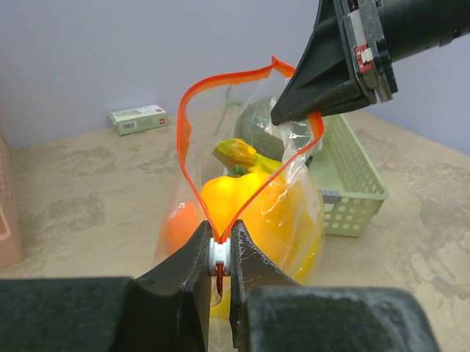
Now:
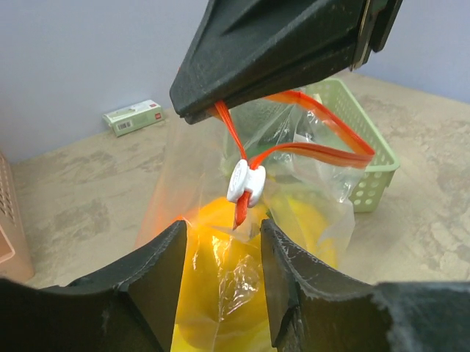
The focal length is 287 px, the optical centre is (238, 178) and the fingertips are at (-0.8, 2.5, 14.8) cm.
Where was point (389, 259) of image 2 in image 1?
[371, 283]
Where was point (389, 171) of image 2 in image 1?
[379, 200]
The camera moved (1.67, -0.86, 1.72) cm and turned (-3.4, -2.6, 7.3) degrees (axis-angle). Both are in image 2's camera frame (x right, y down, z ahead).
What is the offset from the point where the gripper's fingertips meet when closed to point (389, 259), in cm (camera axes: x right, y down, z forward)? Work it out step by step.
Same point in image 1: (371, 283)
Lens distortion: small
Corrected for the turn = (371, 283) rotated by (3.4, 2.6, -7.3) degrees = (396, 248)
Disparity in y = 248 − 259 = -11 px
Pixels from centre = 248 − 178 = 70 px
Depth = (focal length × move down − pixels from centre × move ahead) ÷ disparity = (287 × (-0.86) − 70 × 1.72) ÷ (-11) = (-246.82 − 120.4) ÷ (-11) = -367.22 ÷ (-11) = 33.4 cm
Right of the camera ≈ 17.8 cm
Down from the camera ≈ 9.6 cm
Offset = (right, down, depth) − fingertips = (17.8, 9.6, 33.4) − (-0.8, 2.5, 14.8) = (18.6, 7.1, 18.6) cm
Between the fingers? no
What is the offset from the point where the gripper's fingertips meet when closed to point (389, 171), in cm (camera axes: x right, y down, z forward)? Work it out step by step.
Same point in image 1: (379, 200)
Lens distortion: small
Corrected for the turn = (379, 200) rotated by (3.4, 2.6, -7.3) degrees = (396, 164)
Disparity in x = 396 − 389 = 7 px, too small to triangulate
Estimated depth ≈ 31.7 cm
Right of the camera ≈ 16.9 cm
Down from the camera ≈ -0.8 cm
Offset = (right, down, depth) − fingertips = (16.9, -0.8, 31.7) − (-0.8, 2.5, 14.8) = (17.7, -3.3, 16.9) cm
Between the fingers? no
